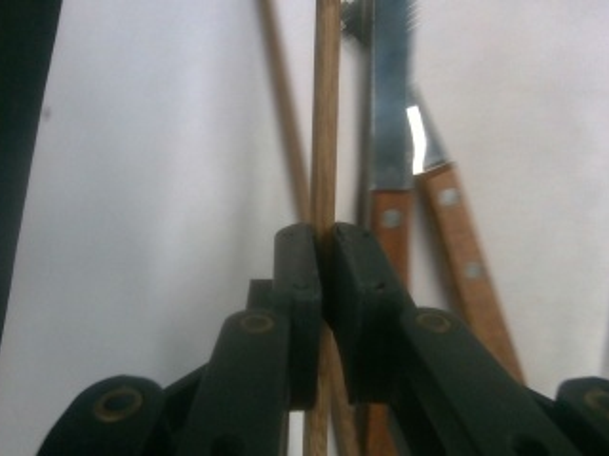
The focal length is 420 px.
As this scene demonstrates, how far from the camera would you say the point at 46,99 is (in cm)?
13.0

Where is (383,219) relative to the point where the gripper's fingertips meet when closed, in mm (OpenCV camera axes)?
(23, -9, 27)

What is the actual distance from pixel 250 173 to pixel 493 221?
0.306ft

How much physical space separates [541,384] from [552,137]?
0.097 metres

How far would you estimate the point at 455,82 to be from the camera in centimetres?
15.5

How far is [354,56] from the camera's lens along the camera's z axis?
0.147 m

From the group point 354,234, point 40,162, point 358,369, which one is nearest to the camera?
point 358,369

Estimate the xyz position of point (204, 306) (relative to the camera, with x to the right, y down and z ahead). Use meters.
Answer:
(-0.035, 0.027, 0.142)

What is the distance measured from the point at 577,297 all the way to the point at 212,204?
146 millimetres

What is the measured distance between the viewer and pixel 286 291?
76 millimetres

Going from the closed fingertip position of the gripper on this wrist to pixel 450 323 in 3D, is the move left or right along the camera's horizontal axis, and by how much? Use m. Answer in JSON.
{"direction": "right", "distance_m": 0.021}

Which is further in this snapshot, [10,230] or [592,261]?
[592,261]

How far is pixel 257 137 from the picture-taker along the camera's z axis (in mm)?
142

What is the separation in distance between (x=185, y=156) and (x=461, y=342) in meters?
0.106

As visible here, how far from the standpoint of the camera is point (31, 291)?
13.2 cm

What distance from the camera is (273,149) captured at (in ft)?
0.470

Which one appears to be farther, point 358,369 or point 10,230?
point 10,230

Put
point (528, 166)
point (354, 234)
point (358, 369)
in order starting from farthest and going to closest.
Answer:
point (528, 166) → point (354, 234) → point (358, 369)

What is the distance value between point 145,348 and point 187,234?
4.2cm

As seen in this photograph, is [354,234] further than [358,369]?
Yes

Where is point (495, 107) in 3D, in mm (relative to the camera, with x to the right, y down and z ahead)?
(71, -45, 158)

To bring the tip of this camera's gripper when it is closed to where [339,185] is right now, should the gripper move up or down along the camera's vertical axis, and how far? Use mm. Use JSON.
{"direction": "up", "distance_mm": 22}

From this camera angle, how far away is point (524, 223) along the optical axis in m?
0.162

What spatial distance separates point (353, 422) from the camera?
13.7 cm

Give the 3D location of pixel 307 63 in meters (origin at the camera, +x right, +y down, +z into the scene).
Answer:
(0.001, -0.057, 0.144)

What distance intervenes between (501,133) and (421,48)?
0.044 meters

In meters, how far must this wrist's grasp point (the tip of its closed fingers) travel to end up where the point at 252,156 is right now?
0.048
